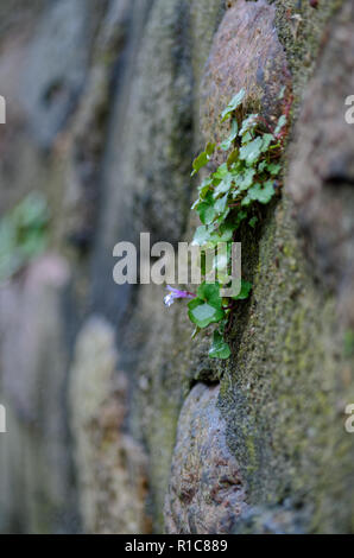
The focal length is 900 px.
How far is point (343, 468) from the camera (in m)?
0.514
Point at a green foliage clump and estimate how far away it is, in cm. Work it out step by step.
Position in the image: (233, 205)
Endpoints: (209, 355), (242, 89)
Apparent size = sqrt((242 - 209)^2 + (355 - 89)^2) = 268 px
Actual size ≈ 18.9 cm
Distance from the camera = focal length * actual size / apparent size = 900 * 18.9 / 268 = 63.5 cm
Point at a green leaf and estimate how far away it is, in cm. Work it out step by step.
Position in the image: (203, 312)
Endpoints: (188, 306), (221, 318)
Apparent size = sqrt((221 - 188)^2 + (318 - 306)^2) = 35 px
Actual size ≈ 2.6 cm
Distance from the camera = focal length * actual size / apparent size = 900 * 2.6 / 35 = 66.9 cm
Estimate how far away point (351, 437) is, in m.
0.515
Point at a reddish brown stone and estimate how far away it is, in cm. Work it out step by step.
Position in the image: (203, 470)
Endpoints: (202, 384), (204, 532)
Apparent size = sqrt((204 - 202)^2 + (532 - 384)^2) = 148 px
Actual size ≈ 11.1 cm
Distance from the camera = focal length * actual size / apparent size = 900 * 11.1 / 148 = 67.5 cm
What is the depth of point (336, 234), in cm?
51.8
